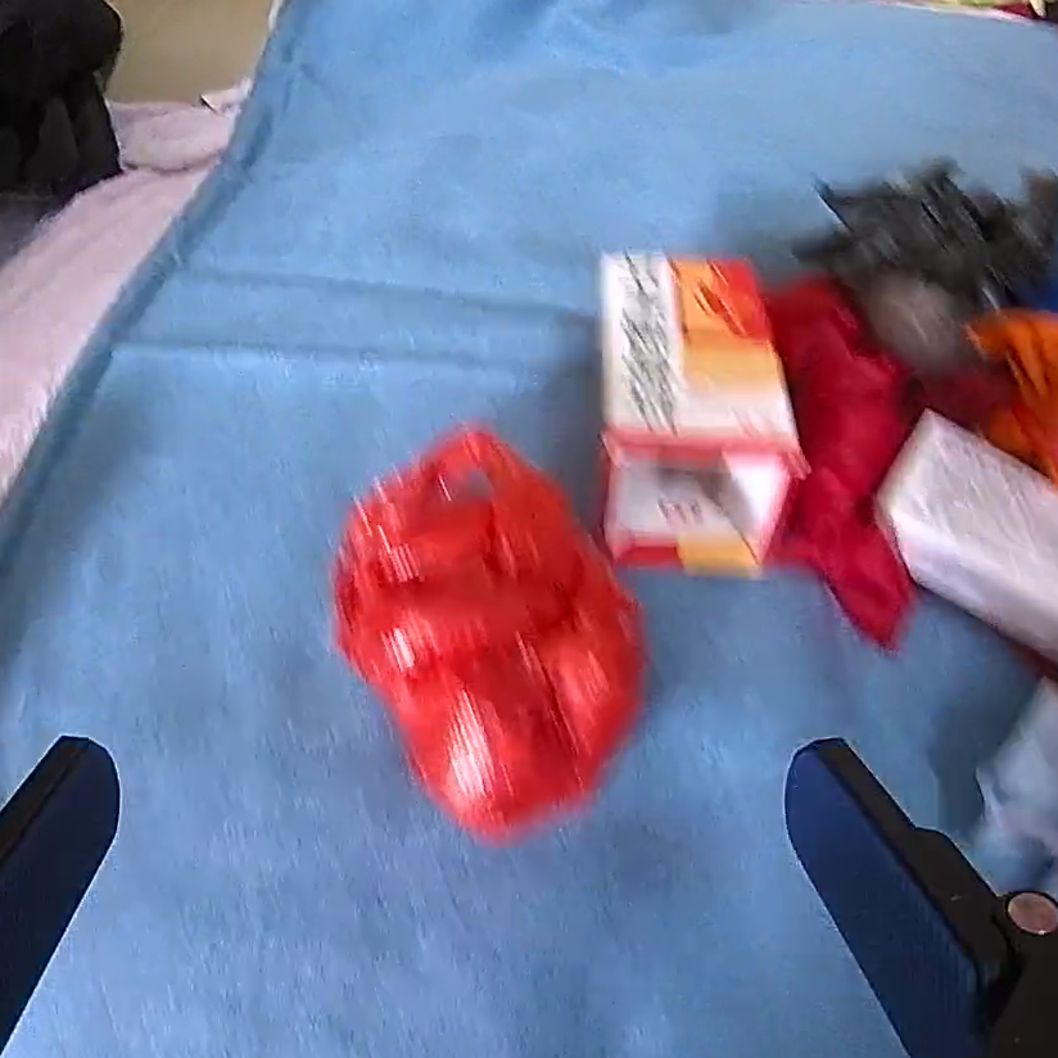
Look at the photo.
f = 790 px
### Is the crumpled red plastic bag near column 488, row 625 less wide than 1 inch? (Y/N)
N

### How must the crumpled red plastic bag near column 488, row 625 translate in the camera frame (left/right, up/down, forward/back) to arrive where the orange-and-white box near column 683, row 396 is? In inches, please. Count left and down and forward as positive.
-2.0, -2.1, +1.1

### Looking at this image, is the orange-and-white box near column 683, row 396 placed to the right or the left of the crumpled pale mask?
left

